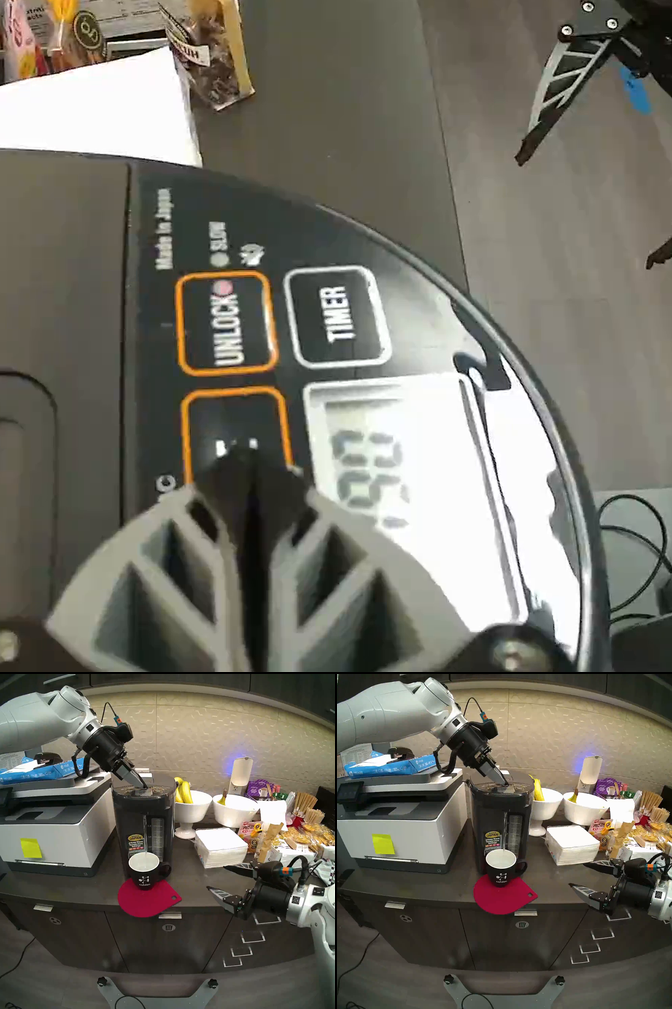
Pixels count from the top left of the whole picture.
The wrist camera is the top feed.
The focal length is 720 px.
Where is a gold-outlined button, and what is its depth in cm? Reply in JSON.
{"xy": [235, 419], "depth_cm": 12.4}
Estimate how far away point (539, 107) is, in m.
0.363
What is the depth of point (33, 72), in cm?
56.5
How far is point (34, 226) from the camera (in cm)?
14.8
